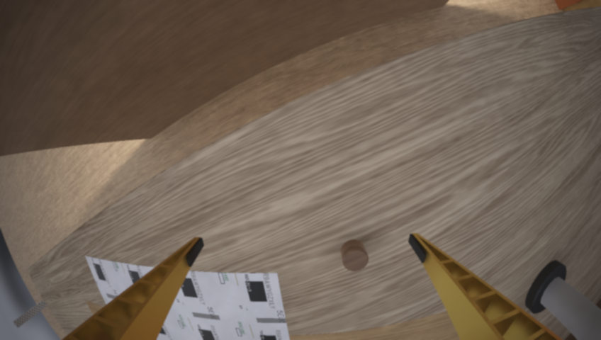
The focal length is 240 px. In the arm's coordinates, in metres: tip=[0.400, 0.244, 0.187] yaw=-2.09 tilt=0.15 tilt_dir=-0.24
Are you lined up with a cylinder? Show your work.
Cylinder: at (354, 255)
Where the gripper would land: (310, 190)
Gap right in the image ≈ 0.036 m
Gap up in the image ≈ -0.052 m
Image right, in the arm's axes = (cos(yaw), sin(yaw)) = (cos(-2.09), sin(-2.09)) = (-0.496, -0.868)
Image up, in the arm's axes = (-sin(yaw), cos(yaw)) = (0.868, -0.496)
Move = gap right × image right + gap up × image up = 0.036 × (-0.496, -0.868) + (-0.052) × (0.868, -0.496) = (-0.063, -0.005) m
New position = tip + move = (0.400, 0.244) + (-0.063, -0.005) = (0.337, 0.239) m
Distance to move = √((-0.063)² + (-0.005)²) = 0.063 m
Lined up (within 0.02 m)? 0.063 ≥ 0.02, so no
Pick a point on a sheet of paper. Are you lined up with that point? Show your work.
Sheet of paper: at (208, 302)
Where the gripper would land: (310, 190)
Gap right in the image ≈ -0.116 m
Gap up in the image ≈ -0.133 m
Image right, in the arm's axes = (cos(yaw), sin(yaw)) = (cos(-2.09), sin(-2.09)) = (-0.496, -0.868)
Image up, in the arm's axes = (-sin(yaw), cos(yaw)) = (0.868, -0.496)
Move = gap right × image right + gap up × image up = -0.116 × (-0.496, -0.868) + (-0.133) × (0.868, -0.496) = (-0.058, 0.167) m
New position = tip + move = (0.400, 0.244) + (-0.058, 0.167) = (0.342, 0.411) m
Distance to move = √((-0.058)² + 0.167²) = 0.177 m
Lined up (within 0.02 m)? 0.177 ≥ 0.02, so no
